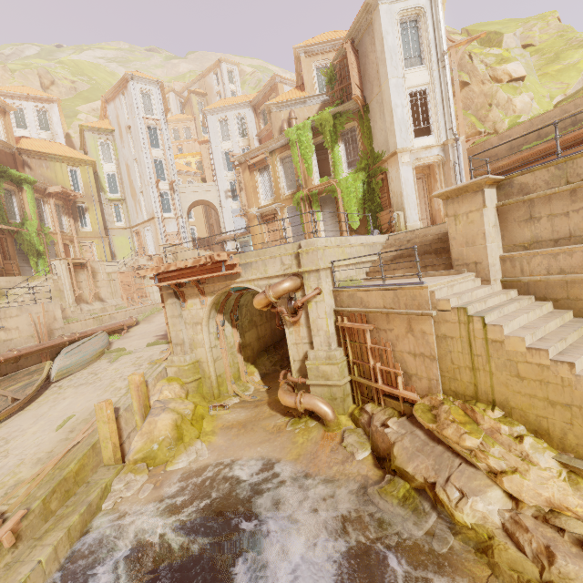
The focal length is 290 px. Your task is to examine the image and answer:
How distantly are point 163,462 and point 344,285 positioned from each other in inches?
339

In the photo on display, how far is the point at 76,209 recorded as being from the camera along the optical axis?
102 feet

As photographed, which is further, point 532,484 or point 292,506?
point 292,506

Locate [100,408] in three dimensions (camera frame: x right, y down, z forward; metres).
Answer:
(-6.07, 3.72, 9.27)

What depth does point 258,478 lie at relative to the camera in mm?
8797

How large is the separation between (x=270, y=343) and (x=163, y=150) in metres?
29.7

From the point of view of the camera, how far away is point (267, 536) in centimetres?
706

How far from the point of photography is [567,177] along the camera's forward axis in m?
6.94

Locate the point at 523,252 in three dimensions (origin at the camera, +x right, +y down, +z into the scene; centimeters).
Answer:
(614, -102, 771)

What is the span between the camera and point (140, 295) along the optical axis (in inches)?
1211

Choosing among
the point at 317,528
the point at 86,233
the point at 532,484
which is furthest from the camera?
the point at 86,233

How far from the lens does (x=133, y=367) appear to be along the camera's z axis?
46.2 ft

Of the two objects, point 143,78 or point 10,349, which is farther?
point 143,78

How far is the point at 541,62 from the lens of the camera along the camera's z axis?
21000mm

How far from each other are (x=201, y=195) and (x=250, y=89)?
174 ft

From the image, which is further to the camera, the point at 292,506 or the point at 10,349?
the point at 10,349

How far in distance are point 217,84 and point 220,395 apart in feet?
210

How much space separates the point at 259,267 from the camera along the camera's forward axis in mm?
11289

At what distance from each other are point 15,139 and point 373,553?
1597 inches

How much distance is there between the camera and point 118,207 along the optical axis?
3712 centimetres

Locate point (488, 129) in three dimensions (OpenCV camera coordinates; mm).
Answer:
(12559, -10296, 18562)

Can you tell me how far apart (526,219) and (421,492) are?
7362 mm

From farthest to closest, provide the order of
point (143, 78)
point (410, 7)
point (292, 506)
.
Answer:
1. point (143, 78)
2. point (410, 7)
3. point (292, 506)
